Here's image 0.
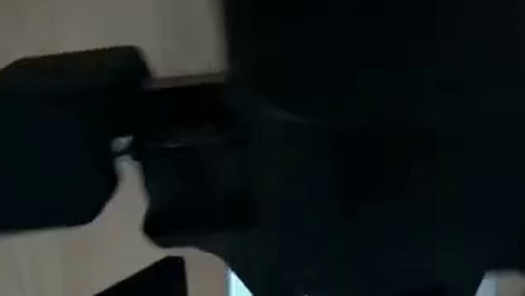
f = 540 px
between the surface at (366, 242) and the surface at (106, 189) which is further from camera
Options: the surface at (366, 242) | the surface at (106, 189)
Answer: the surface at (106, 189)
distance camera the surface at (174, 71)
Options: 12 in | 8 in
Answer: 8 in
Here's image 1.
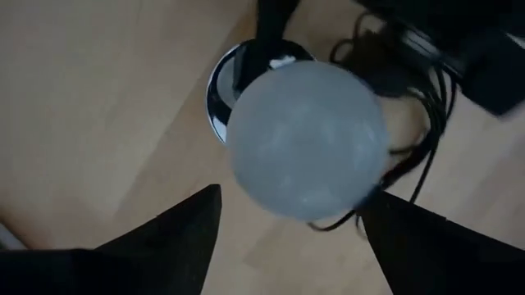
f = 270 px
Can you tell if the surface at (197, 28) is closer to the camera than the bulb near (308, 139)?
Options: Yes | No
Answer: No
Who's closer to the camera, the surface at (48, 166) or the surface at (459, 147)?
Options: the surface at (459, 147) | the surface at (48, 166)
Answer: the surface at (48, 166)
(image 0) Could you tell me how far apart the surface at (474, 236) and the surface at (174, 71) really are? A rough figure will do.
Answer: 7 in.
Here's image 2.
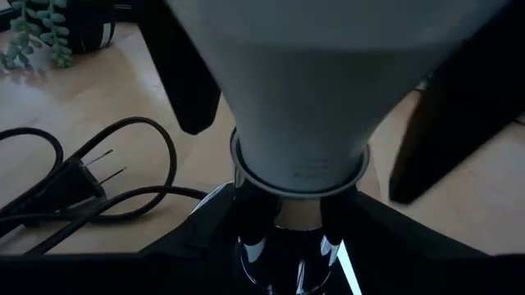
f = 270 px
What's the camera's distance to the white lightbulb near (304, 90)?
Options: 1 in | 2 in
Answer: 2 in
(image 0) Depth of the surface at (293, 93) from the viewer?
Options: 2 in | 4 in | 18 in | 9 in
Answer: 2 in
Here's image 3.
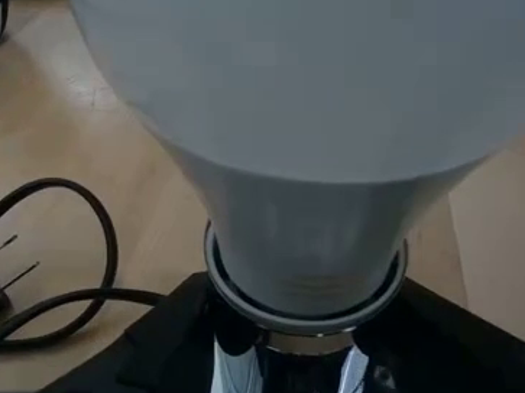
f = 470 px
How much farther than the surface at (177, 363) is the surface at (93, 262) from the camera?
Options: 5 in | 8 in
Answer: 5 in
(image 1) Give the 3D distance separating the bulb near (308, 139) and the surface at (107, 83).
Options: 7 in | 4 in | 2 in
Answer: 7 in
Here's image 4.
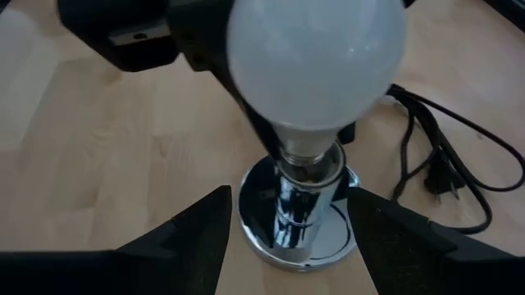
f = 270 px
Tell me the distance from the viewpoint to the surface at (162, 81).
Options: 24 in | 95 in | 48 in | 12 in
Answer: 12 in
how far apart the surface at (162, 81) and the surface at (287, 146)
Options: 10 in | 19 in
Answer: 10 in
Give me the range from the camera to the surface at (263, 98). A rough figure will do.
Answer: 4 in.
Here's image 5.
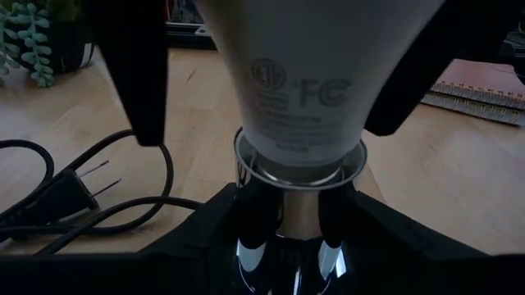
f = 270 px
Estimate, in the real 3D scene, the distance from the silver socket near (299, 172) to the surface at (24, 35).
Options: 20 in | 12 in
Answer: 12 in
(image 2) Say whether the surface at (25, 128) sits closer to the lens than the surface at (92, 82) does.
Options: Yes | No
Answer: Yes
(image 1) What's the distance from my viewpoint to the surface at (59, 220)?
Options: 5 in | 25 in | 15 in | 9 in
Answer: 9 in
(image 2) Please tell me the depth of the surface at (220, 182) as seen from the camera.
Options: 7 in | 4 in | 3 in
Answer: 7 in
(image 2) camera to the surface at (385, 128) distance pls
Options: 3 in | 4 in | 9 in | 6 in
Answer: 9 in
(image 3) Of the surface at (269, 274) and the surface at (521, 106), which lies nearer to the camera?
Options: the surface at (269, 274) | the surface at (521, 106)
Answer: the surface at (521, 106)
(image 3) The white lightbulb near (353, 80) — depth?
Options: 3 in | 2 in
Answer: 2 in
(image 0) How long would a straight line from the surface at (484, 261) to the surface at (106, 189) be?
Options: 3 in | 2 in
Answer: 3 in
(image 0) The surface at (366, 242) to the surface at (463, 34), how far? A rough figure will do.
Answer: 1 in.
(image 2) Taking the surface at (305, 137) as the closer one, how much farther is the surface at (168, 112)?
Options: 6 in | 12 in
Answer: 6 in
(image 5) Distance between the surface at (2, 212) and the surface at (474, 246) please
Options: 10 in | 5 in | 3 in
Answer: 10 in
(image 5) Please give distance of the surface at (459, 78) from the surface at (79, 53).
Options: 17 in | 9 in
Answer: 17 in
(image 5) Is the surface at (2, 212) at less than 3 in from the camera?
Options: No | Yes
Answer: No
